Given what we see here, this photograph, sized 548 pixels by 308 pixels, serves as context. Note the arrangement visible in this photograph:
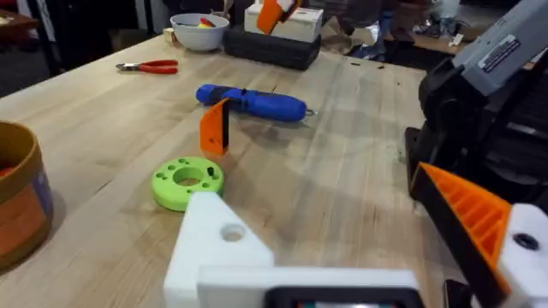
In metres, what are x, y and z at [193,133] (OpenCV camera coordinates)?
(-0.128, -0.040, 0.515)

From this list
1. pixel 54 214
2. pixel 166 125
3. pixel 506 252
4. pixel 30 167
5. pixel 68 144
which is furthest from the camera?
pixel 166 125

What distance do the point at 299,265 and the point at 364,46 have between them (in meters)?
1.393

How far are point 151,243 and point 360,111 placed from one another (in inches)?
18.51

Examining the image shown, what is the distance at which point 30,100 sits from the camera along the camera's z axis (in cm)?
55.4

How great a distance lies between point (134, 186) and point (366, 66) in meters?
0.705

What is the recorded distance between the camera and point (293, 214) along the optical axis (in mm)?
387

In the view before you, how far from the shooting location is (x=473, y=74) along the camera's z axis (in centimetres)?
37.7

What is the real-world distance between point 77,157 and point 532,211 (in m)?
0.493

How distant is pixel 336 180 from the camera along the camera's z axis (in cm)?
44.8

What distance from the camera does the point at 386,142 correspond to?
547mm

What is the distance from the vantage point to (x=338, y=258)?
0.340 metres

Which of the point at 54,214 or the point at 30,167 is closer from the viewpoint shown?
the point at 30,167

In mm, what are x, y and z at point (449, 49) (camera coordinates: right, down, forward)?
(863, -525, 1514)

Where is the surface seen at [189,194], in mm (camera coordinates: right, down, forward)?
(-97, 44, 369)

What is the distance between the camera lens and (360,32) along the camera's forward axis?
4.907 feet

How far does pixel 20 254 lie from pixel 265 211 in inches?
9.85

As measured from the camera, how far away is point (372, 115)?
625mm

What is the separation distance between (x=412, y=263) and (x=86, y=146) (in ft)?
1.520

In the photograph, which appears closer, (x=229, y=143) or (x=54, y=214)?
(x=54, y=214)

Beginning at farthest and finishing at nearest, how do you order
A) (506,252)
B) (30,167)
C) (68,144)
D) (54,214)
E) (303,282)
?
(68,144) > (54,214) > (30,167) > (506,252) > (303,282)

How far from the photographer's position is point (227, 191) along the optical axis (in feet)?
1.343

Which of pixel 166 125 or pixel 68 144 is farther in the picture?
pixel 166 125
